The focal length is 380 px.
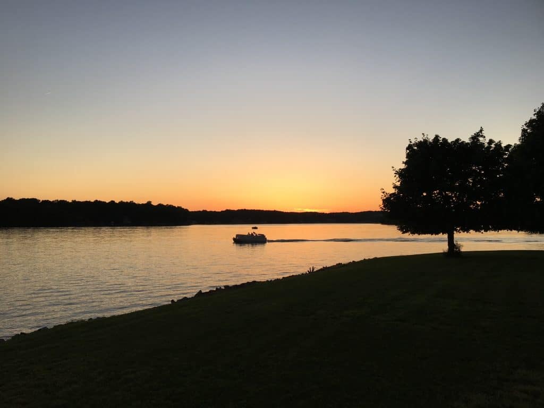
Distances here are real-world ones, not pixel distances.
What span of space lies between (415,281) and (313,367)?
16.7 meters

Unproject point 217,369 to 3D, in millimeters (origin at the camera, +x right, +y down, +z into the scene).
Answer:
(-1564, 4707, 10867)

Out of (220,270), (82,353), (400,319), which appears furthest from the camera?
(220,270)

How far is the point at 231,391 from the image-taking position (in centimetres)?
934

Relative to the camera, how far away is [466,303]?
18188 mm

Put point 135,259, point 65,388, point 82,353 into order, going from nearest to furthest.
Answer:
point 65,388
point 82,353
point 135,259

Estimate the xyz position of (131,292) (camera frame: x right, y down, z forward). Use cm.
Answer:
(-1485, 935, 4038)

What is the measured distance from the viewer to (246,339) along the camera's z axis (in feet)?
44.9

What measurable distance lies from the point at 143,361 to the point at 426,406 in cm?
827

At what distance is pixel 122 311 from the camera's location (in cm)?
3125

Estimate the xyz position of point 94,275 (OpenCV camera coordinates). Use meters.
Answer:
(-24.49, 9.88, 52.81)

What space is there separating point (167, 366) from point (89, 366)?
2536 mm

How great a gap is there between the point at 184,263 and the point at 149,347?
56961 mm

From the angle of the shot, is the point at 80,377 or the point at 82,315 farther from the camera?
the point at 82,315

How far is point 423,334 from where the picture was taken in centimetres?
1346

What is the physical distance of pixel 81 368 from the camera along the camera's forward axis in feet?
38.1

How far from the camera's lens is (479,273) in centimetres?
2750

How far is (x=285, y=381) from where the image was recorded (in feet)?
32.4

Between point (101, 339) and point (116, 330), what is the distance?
1364 mm

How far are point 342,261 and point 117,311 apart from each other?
48607 millimetres

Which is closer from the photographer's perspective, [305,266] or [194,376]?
[194,376]

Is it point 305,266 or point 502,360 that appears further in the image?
point 305,266

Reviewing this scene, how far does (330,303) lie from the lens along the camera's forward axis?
19453 mm
